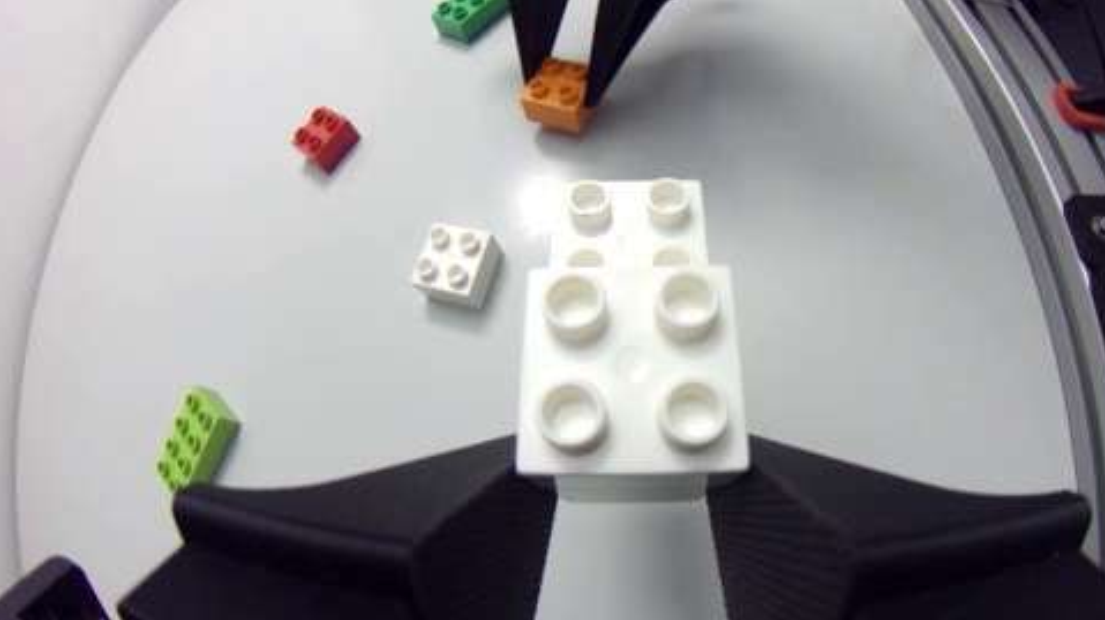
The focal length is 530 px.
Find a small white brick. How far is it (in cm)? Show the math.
Position in the image: (455, 268)
Edges: (449, 300), (465, 228)
Span in pixels = √((465 − 449)² + (300 − 228)²) = 74 px
Physical span ≈ 3.3 cm
Depth = focal length × physical span / span in pixels = 530 × 3.3 / 74 = 23.6 cm
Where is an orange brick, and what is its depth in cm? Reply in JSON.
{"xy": [552, 97], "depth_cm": 24.4}
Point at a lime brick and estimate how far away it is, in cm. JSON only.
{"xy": [204, 427], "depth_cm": 20.1}
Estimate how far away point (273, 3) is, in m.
0.371
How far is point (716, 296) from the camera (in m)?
0.074
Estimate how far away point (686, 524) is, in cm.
19.6
